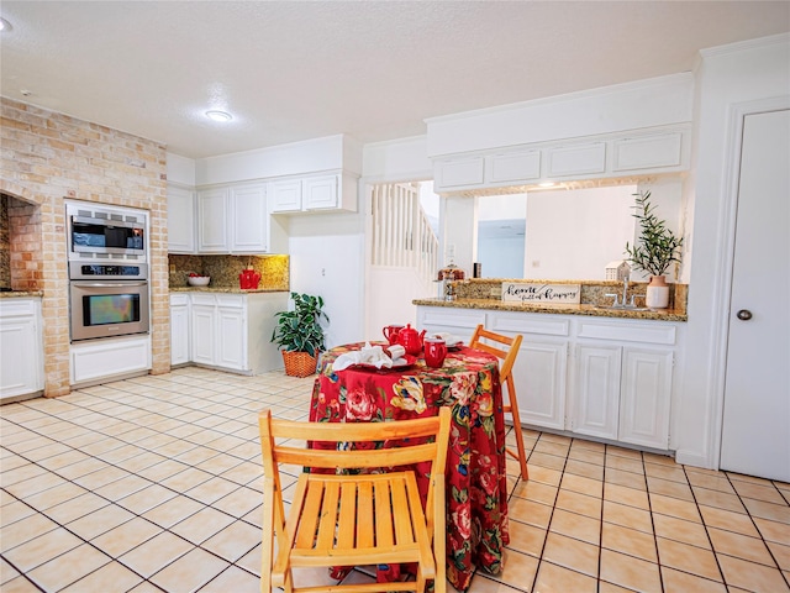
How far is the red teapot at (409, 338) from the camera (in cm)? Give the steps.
Edges: (414, 327), (407, 354)
Actual size ≈ 12.8 cm
Size in the image = √((414 − 407)² + (354 − 327)²) = 28 px
Focal length ≈ 410 px
Depth = focal length × actual size / size in the image = 410 × 12.8 / 28 = 187.4 cm
